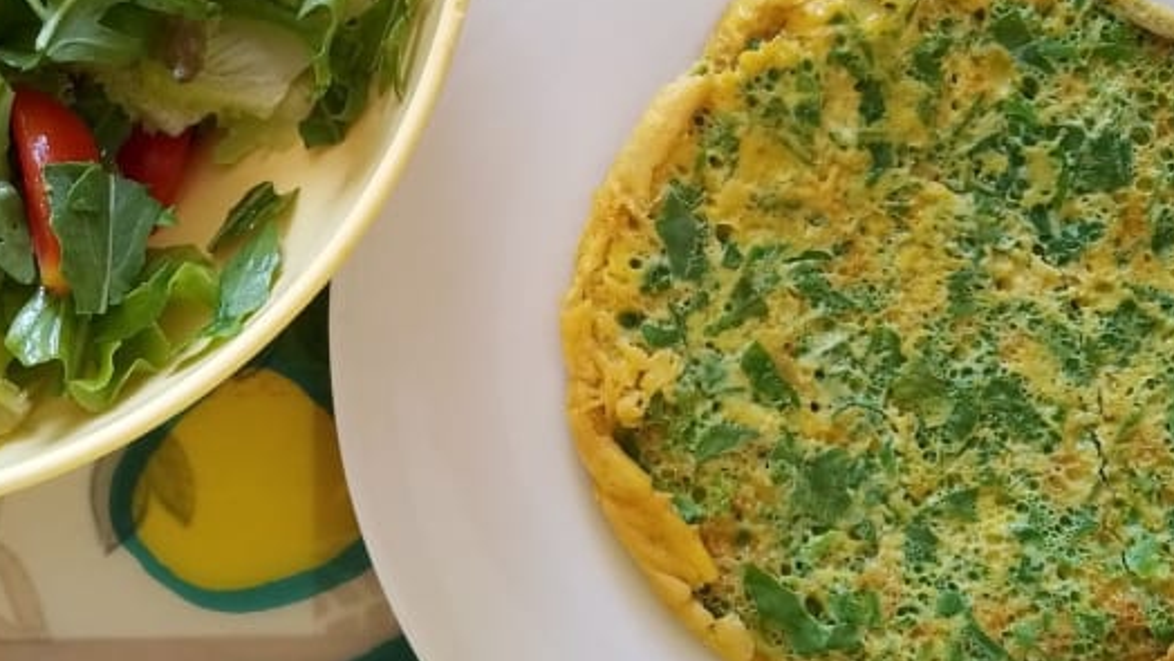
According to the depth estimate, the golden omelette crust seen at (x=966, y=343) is 544 millimeters from the camera.
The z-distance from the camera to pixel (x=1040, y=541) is 540 millimeters.
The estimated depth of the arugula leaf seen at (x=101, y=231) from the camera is 487 millimeters.
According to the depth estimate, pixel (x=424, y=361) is 534 millimeters from the camera.
